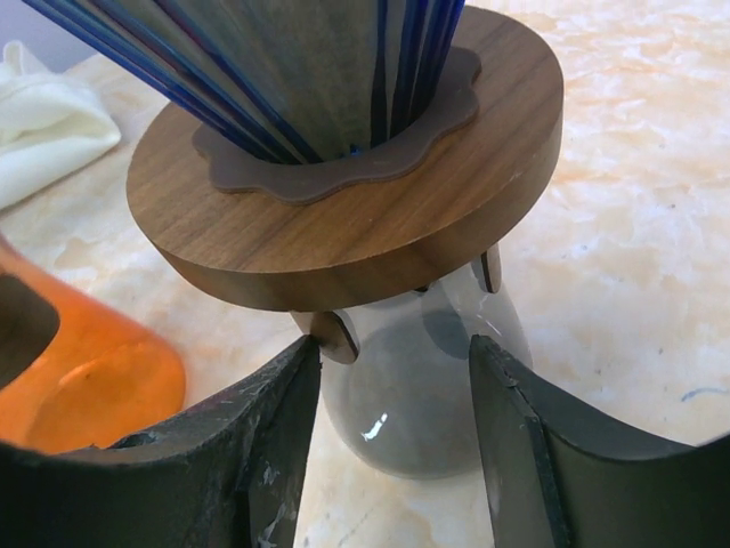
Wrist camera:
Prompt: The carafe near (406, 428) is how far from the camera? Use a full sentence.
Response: The camera sees the carafe near (406, 428) at a depth of 19.3 cm.

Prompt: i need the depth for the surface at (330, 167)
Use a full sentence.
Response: The depth at the surface at (330, 167) is 9.4 cm.

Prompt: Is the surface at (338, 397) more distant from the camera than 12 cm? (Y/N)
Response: Y

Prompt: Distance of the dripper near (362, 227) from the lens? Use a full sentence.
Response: The camera sees the dripper near (362, 227) at a depth of 8.5 cm.

